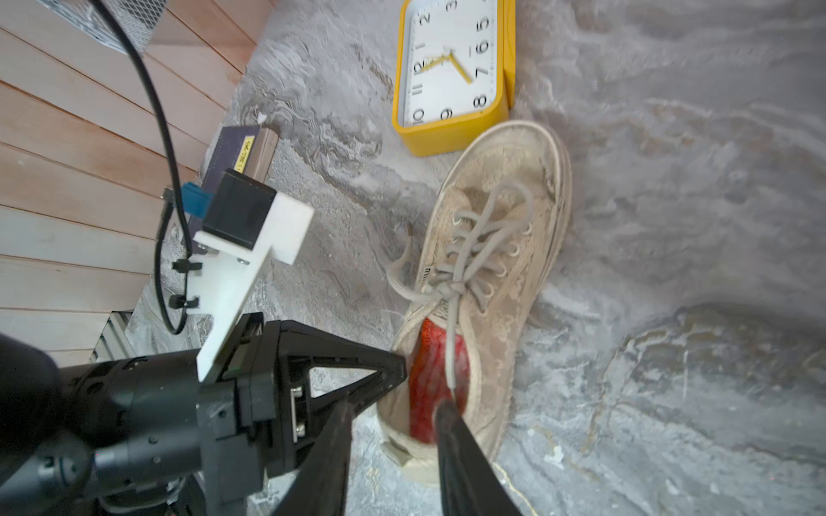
For the fingertips to be even with the red insole at 425,371, the arm must advance 7.0 centimetres.
To grasp the loose shoelace at 451,340, the jaws have to slide right.
